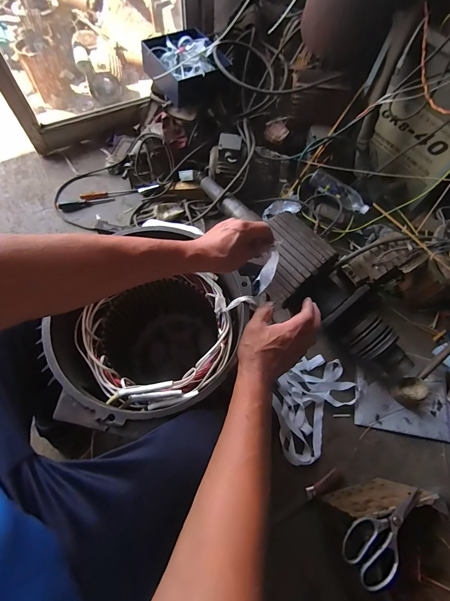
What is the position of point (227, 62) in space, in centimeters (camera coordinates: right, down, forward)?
(0.8, -91.5, 109.8)

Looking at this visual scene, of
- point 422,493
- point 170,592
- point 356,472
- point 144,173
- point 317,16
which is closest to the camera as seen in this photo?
point 170,592

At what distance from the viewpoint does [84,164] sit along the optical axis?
3.955 ft

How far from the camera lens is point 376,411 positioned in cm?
87.4

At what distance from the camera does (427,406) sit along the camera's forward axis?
88.3 centimetres

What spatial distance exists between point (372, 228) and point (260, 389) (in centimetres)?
101.1

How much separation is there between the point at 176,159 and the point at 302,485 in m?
1.149

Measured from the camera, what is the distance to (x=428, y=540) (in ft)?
2.000

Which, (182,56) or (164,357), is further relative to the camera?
(182,56)

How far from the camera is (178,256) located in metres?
0.369

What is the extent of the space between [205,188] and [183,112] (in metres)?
0.288

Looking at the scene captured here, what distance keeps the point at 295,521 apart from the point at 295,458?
0.145m

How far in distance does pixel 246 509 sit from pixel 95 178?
1.303m

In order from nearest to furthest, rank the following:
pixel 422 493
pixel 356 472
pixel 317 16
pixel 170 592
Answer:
pixel 170 592 < pixel 422 493 < pixel 356 472 < pixel 317 16

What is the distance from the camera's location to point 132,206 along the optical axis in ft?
3.721

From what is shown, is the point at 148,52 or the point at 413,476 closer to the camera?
the point at 413,476

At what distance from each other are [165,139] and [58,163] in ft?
1.729

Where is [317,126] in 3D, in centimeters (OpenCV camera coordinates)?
(34.0, -63.8, 104.9)

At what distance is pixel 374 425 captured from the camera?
0.853 m

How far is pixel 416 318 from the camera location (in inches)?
39.94

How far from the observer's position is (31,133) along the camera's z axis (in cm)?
115.4

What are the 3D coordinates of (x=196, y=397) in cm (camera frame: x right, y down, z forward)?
(-4.4, 15.2, 44.7)

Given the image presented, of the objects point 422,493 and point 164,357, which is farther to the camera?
point 164,357
